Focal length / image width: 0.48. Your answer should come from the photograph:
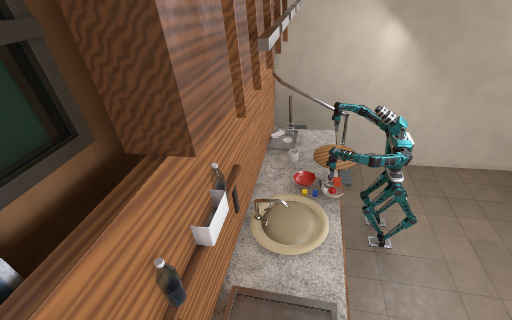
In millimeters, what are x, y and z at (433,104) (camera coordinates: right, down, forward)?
(2122, -663, 3061)

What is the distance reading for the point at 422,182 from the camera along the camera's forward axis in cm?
328.7

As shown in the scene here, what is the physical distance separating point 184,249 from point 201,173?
1.014 ft

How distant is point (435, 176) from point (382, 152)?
70.5 cm

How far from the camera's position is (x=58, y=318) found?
0.495 m

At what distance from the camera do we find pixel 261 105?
2200mm

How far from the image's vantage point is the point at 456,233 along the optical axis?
2.635 metres

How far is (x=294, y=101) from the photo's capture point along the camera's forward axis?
3.408m

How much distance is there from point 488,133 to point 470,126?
0.779ft

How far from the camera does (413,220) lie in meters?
2.273

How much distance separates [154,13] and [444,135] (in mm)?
3737

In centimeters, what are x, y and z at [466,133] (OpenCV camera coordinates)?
(261.0, -32.9, 317.5)

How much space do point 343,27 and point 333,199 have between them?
1.986m

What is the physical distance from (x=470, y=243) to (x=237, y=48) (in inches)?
118.17

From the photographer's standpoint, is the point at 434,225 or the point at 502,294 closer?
the point at 502,294

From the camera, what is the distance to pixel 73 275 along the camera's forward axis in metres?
0.521

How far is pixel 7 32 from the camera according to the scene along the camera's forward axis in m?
0.513

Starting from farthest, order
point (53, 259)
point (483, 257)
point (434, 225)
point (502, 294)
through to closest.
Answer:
1. point (434, 225)
2. point (483, 257)
3. point (502, 294)
4. point (53, 259)

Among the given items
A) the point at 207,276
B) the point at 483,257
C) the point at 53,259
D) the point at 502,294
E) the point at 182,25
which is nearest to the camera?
the point at 53,259

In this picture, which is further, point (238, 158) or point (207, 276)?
point (238, 158)

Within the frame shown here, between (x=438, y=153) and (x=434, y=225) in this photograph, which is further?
(x=438, y=153)

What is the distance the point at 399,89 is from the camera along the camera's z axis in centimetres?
304.4

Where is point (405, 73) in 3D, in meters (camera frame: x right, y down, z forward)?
(1.711, -0.990, 2.931)
